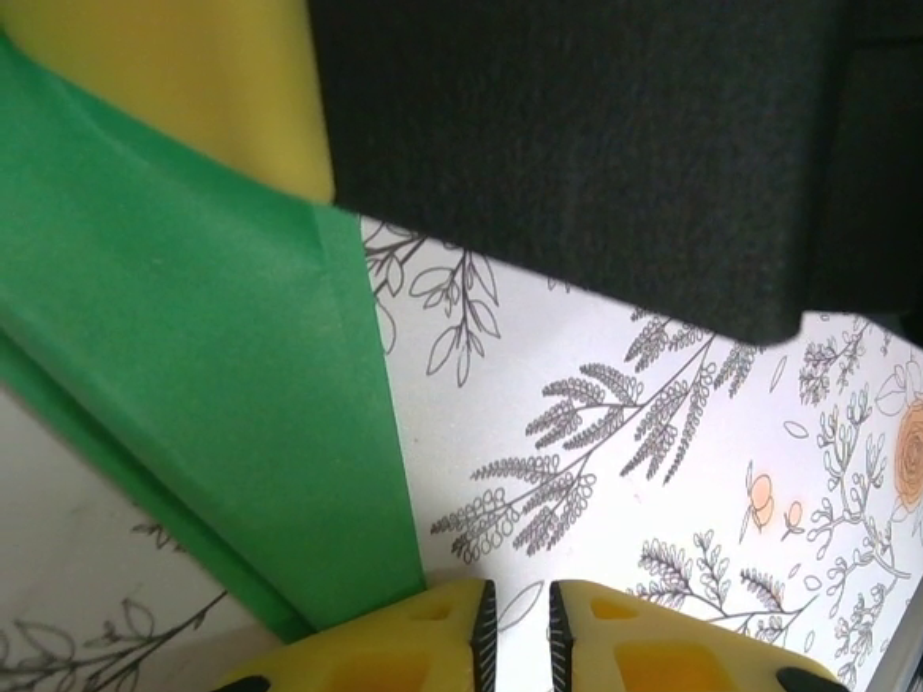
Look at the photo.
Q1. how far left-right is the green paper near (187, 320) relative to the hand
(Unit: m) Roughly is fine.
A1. left: 0.04

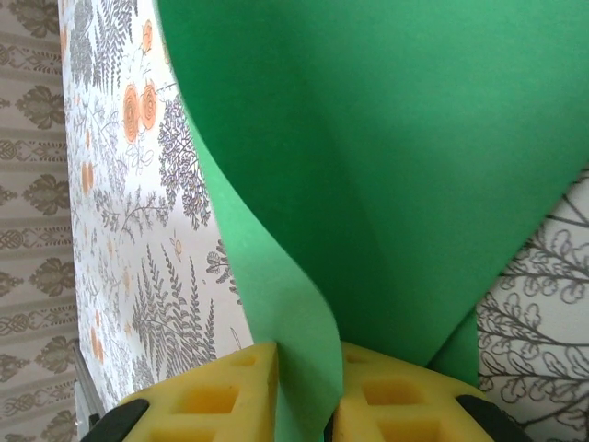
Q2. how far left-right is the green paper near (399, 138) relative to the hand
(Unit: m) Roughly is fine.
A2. right: 0.02

